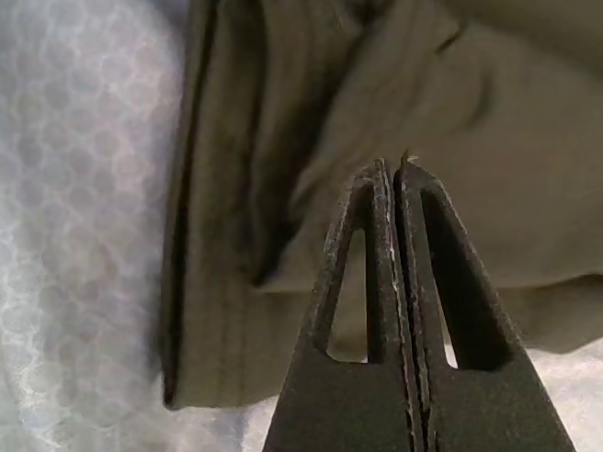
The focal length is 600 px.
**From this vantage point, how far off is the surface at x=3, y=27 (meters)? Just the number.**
0.124

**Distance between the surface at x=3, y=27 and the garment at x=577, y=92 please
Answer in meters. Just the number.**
0.154

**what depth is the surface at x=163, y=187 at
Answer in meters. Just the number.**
0.155

